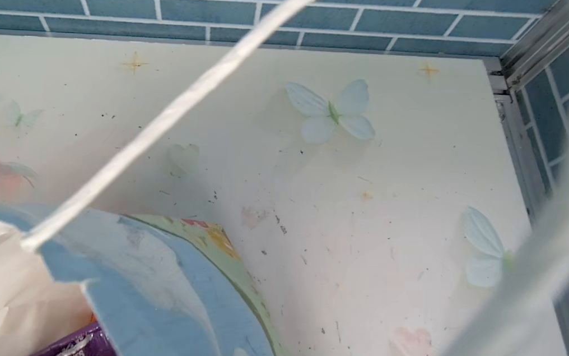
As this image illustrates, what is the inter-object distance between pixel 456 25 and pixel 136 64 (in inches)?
15.94

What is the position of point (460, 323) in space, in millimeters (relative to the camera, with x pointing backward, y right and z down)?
(-426, 174, 141)

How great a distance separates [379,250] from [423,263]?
0.156 feet

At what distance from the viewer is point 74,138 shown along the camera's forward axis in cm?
40.5

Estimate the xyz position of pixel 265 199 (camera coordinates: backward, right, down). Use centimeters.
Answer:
(-42.9, -2.4, 2.4)

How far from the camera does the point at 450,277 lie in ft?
1.455

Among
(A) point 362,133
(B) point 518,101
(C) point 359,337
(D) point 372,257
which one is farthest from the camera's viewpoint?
(B) point 518,101

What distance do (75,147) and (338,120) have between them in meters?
0.319

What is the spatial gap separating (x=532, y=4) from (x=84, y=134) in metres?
0.545

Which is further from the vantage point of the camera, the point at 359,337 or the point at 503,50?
the point at 503,50

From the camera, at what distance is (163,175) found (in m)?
0.412

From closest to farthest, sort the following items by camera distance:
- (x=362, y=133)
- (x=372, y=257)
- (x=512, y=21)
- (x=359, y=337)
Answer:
1. (x=359, y=337)
2. (x=372, y=257)
3. (x=362, y=133)
4. (x=512, y=21)

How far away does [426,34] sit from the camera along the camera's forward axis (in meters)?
0.538

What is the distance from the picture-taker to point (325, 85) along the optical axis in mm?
513

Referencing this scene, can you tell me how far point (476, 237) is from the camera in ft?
1.545

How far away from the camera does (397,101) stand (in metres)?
0.528

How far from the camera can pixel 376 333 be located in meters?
0.399

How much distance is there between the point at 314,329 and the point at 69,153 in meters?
0.321

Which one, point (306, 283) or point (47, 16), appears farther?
point (47, 16)

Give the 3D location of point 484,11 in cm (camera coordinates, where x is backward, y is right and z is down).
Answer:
(-51.6, 23.2, -18.5)

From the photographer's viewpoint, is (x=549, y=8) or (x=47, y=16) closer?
(x=47, y=16)

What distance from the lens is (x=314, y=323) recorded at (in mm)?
388

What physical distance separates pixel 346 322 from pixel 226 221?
0.506 ft
